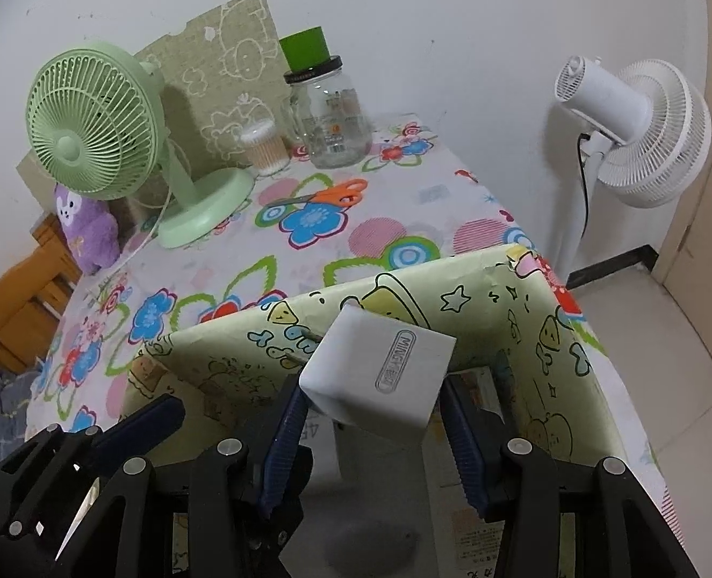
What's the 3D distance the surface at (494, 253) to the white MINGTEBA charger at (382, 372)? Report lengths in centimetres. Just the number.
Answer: 6.6
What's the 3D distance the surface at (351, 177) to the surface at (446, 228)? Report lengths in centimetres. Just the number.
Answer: 15.8
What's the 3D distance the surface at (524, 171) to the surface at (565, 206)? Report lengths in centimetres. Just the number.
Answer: 18.6
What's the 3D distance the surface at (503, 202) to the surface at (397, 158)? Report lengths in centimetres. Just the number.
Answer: 38.6
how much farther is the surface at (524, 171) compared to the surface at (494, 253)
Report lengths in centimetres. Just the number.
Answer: 48.4
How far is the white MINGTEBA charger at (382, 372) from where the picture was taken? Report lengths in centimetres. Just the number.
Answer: 10.6
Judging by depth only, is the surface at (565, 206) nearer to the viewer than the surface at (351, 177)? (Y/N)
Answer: N
